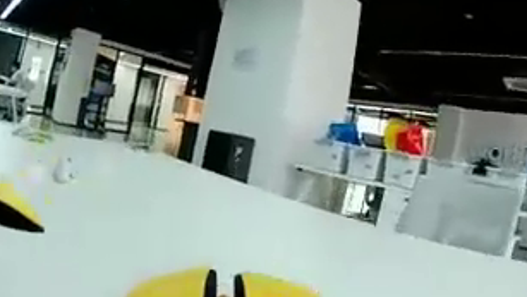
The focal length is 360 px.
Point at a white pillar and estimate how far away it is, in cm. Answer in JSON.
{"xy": [284, 55], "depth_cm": 306.6}
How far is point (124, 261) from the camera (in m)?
0.480
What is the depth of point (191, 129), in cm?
388.5
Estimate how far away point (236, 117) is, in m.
3.282
